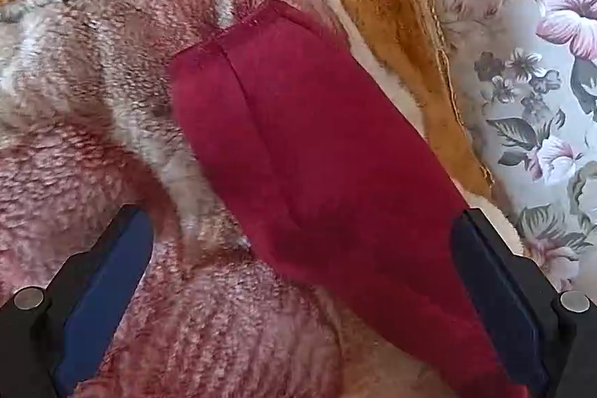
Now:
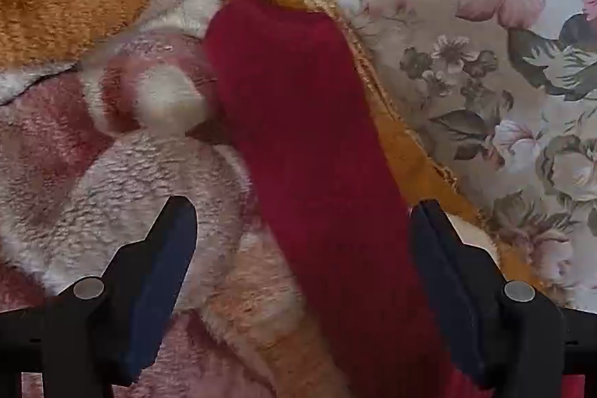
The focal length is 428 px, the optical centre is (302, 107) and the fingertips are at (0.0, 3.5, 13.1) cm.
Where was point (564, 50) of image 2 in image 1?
out of view
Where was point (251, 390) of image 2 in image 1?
[320, 334]
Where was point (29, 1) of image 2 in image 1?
out of view
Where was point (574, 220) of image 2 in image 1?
[587, 241]
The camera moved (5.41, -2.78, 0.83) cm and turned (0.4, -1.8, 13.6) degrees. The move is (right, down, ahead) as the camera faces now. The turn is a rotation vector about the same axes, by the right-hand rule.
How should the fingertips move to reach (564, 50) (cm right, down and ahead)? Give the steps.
Match in image 1: out of view, so can't triangulate
Depth ≈ 21.2 cm
Right of the camera ≈ 15.1 cm
Down from the camera ≈ -3.2 cm
Offset = (right, down, depth) - fingertips = (15.1, -3.2, 21.2) - (0.0, 3.5, 13.1) = (15.1, -6.7, 8.1) cm
Between the fingers? no
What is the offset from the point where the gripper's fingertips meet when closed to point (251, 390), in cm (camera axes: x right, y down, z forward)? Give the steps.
Match in image 1: (320, 334)
Lens distortion: too large to triangulate
Depth ≈ 14.6 cm
Right of the camera ≈ -2.1 cm
Down from the camera ≈ 11.5 cm
Offset = (right, down, depth) - fingertips = (-2.1, 11.5, 14.6) - (0.0, 3.5, 13.1) = (-2.1, 8.0, 1.5) cm
Between the fingers? no
